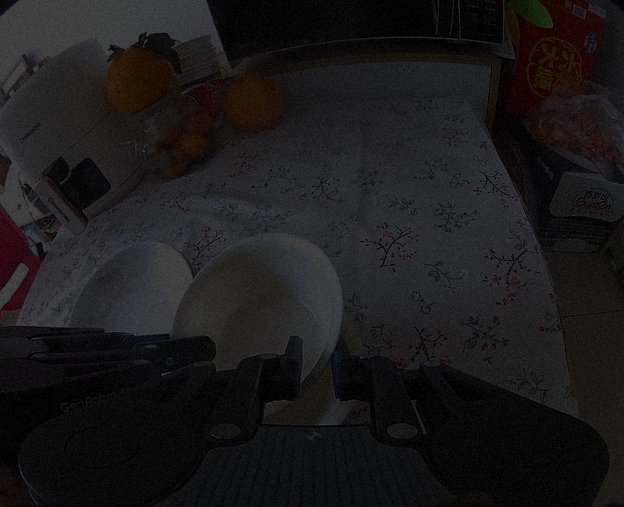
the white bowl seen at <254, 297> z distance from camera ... 17.9 centimetres.
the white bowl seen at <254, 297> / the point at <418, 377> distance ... 11.8 centimetres.
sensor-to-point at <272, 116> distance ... 44.1 centimetres.
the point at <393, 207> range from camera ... 31.0 centimetres.
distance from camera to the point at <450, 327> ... 22.0 centimetres.
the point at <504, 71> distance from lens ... 47.7 centimetres.
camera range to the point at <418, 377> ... 8.3 centimetres.
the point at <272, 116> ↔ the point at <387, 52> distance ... 22.8 centimetres.
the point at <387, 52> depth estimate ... 42.1 centimetres.
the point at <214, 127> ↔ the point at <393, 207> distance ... 31.3 centimetres.
